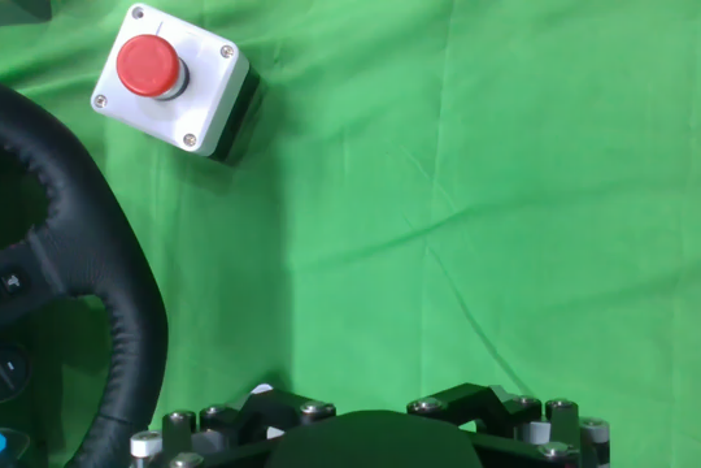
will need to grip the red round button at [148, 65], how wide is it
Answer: 34 mm.
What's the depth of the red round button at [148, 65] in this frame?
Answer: 327 mm.
